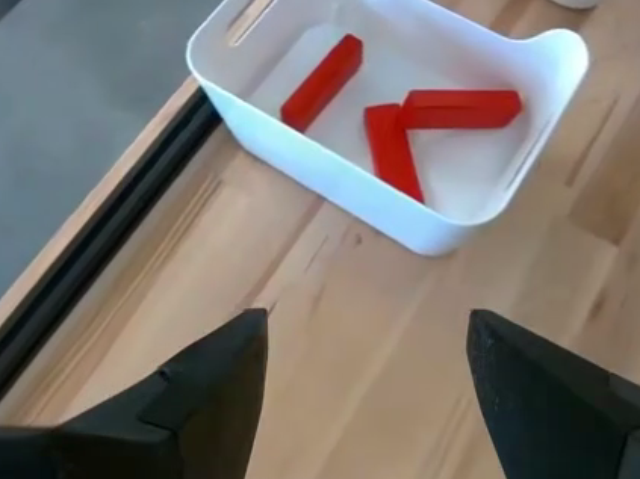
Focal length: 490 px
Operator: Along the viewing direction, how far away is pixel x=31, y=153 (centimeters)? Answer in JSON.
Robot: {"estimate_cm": 139.5}
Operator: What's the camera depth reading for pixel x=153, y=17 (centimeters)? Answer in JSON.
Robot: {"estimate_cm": 153.5}
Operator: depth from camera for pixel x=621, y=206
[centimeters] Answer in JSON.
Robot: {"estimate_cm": 31.8}
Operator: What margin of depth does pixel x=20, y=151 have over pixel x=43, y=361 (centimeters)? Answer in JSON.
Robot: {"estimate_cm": 109.1}
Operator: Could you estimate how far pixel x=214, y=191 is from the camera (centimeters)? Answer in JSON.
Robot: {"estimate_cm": 33.8}
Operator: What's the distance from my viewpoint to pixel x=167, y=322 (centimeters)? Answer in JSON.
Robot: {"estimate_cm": 31.0}
